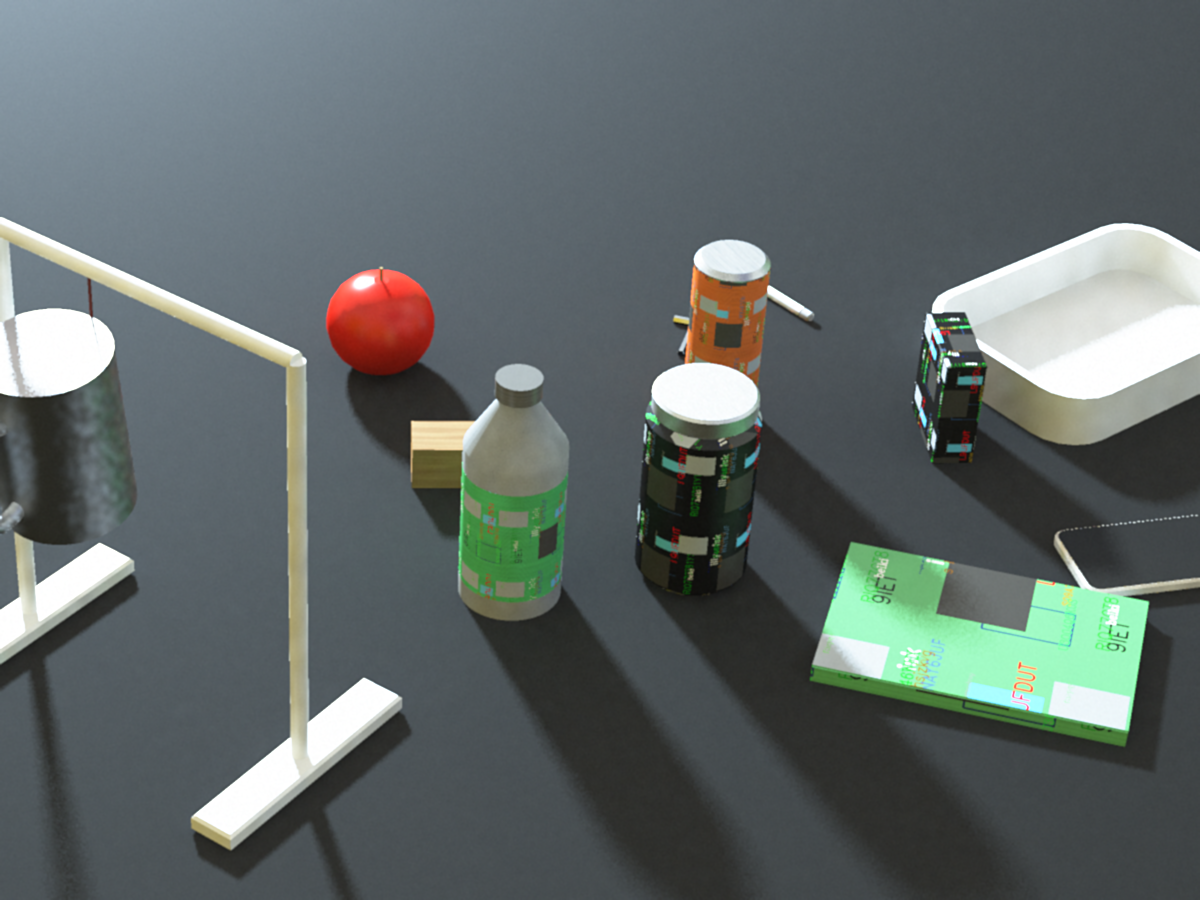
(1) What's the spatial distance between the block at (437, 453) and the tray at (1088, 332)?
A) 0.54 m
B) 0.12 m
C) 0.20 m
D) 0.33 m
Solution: A
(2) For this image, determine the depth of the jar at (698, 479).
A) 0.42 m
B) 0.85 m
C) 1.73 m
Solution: C
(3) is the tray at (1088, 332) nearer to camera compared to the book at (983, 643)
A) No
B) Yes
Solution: A
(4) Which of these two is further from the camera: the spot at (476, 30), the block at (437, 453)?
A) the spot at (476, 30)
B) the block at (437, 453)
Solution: A
